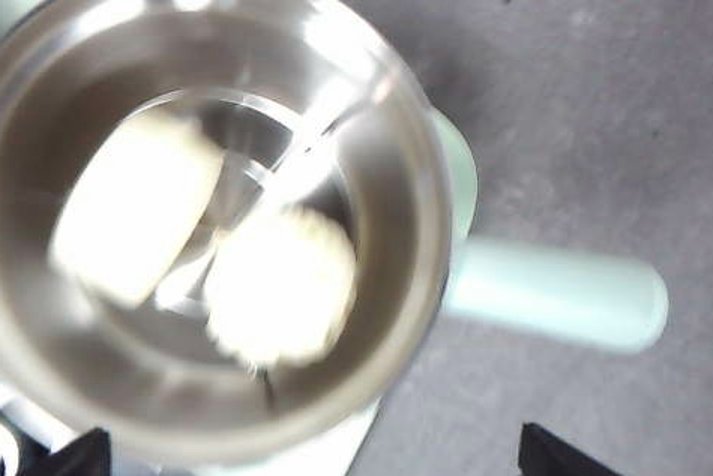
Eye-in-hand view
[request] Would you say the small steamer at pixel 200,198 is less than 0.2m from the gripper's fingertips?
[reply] yes
